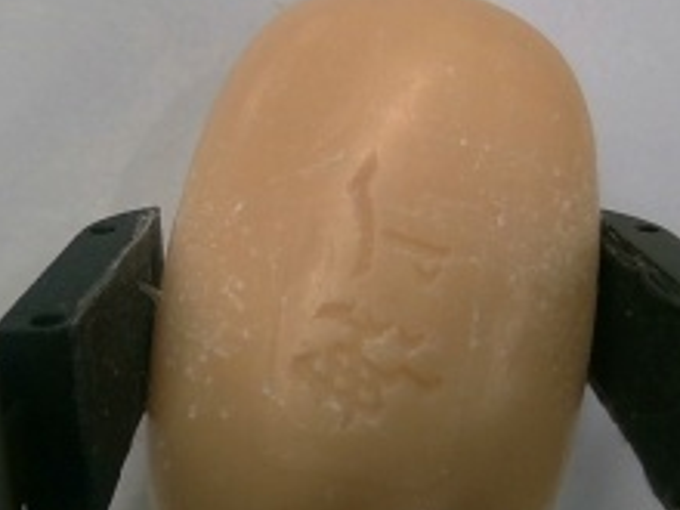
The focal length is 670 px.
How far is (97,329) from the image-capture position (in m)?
0.078

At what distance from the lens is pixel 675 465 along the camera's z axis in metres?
0.079

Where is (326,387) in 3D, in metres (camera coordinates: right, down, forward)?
(-0.002, 0.015, 0.077)

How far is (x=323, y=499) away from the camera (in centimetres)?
7.7

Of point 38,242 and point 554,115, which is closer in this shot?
point 554,115

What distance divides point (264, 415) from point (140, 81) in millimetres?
73

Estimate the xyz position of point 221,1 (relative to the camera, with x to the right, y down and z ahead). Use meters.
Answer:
(-0.022, -0.047, 0.125)

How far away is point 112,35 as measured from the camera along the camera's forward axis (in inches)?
4.89

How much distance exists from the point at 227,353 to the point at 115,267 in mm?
18

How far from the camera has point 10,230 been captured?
118 mm

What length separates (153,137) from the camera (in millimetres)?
121

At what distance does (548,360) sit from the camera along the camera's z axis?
84mm

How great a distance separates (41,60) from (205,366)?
7.5 centimetres

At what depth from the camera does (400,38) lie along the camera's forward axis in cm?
8.9

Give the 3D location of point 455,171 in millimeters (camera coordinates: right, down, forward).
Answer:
(14, -10, 83)

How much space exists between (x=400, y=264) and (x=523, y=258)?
0.052 ft

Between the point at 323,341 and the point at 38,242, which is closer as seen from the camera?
the point at 323,341

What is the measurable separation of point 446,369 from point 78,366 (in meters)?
0.042

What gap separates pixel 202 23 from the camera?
12.5cm

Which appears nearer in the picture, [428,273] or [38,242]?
[428,273]
